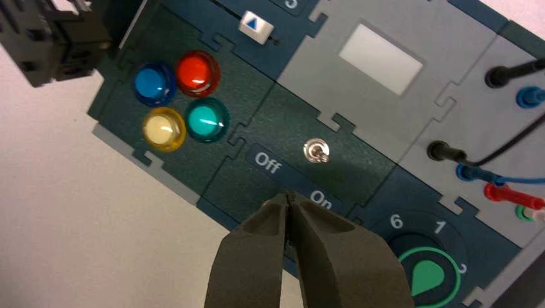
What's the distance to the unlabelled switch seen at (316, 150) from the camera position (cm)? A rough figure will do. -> Around 19 centimeters
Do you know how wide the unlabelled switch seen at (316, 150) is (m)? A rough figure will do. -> Around 0.02 meters
